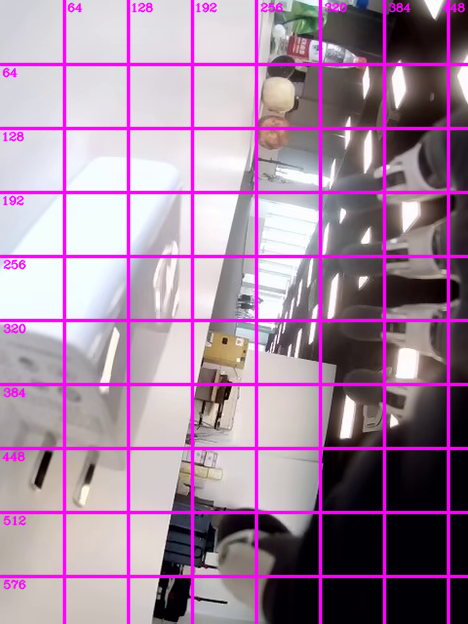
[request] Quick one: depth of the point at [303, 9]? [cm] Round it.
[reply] About 57 centimeters.
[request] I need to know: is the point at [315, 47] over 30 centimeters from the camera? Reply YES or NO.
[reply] YES.
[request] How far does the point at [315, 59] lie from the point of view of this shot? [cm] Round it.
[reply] About 77 centimeters.
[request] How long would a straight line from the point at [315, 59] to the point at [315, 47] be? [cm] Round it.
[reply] About 3 centimeters.
